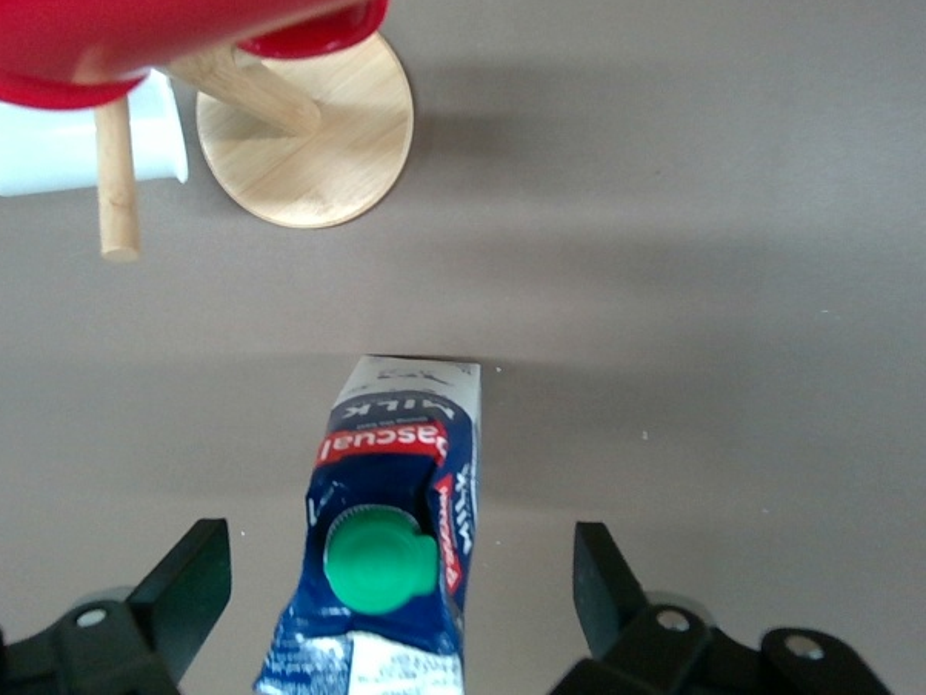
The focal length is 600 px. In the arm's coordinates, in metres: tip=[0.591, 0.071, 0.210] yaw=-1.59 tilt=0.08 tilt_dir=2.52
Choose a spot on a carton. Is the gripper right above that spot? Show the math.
Carton: at (397, 540)
Spot straight below the gripper: (409, 518)
Error right in the picture ≈ -0.003 m
Error up in the picture ≈ -0.006 m
Picture right, in the arm's axes = (cos(yaw), sin(yaw)) = (cos(-1.59), sin(-1.59)) = (-0.019, -1.000)
Picture up, in the arm's axes = (-sin(yaw), cos(yaw)) = (1.000, -0.019)
Move = error right × picture right + error up × picture up = -0.003 × (-0.019, -1.000) + (-0.006) × (1.000, -0.019) = (-0.006, 0.003) m
Target = tip + move = (0.591, 0.071) + (-0.006, 0.003) = (0.585, 0.074) m
Distance to move = √((-0.006)² + 0.003²) = 0.007 m
Lined up (within 0.02 m)? 0.007 < 0.02, so yes
